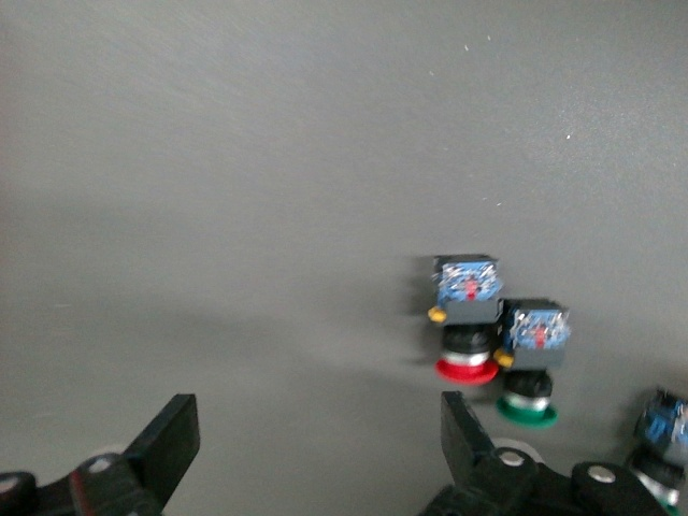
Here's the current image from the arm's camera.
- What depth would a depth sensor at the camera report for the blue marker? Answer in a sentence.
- I'd need a view that shows the blue marker, and this one doesn't.
- Camera distance of the red button? Tell me briefly.
- The camera is 249 mm from the red button.
- I need to know if point 398,59 is closer than 500 mm to the camera.
- Yes
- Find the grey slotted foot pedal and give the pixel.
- I can't find the grey slotted foot pedal in this picture.
